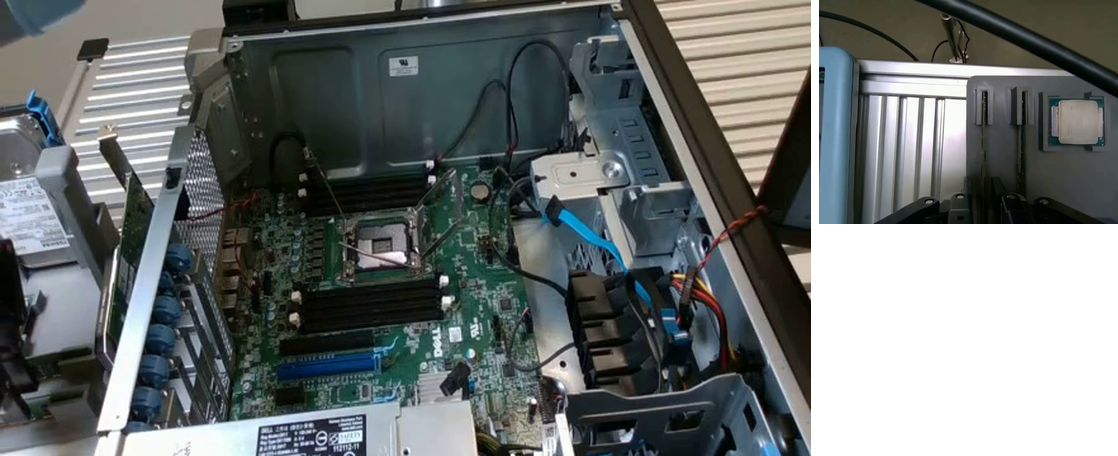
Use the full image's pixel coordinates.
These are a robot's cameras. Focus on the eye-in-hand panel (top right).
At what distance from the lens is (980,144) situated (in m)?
0.18

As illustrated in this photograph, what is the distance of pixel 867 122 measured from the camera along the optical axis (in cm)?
19.2

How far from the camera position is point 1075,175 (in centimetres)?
18.4

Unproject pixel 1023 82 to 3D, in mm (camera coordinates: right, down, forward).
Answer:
(56, -32, 187)

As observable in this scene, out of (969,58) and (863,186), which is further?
(969,58)

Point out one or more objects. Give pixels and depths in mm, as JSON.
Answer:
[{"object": "ribbed silver worktop", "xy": [912, 140], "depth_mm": 192}, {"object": "grey holder", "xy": [1006, 177], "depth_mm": 184}, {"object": "square silver chip", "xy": [1077, 122], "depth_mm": 172}]

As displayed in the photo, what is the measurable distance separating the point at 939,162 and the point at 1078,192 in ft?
0.48

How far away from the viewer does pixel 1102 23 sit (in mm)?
1090

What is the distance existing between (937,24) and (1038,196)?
110.7 cm

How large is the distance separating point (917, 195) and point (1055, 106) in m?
0.17

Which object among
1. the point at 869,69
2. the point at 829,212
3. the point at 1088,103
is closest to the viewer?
the point at 829,212

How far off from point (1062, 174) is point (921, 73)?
0.18m

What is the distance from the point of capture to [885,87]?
0.633 ft

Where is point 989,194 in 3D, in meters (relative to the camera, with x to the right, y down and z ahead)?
(0.019, 0.072, 0.164)

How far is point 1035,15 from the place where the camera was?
1089 millimetres

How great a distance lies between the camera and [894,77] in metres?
0.20

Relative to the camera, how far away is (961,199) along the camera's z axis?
98 millimetres

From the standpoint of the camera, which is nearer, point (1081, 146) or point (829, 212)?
point (829, 212)
